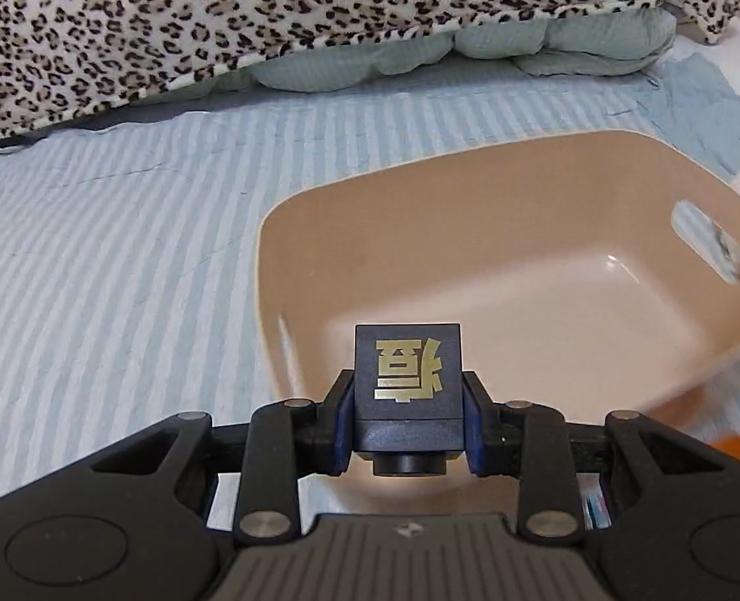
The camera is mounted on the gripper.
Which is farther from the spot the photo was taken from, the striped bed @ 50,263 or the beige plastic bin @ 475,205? The striped bed.
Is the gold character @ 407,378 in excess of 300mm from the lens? Nope.
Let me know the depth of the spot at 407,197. Approximately 315mm.
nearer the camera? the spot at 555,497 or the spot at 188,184 The spot at 555,497.
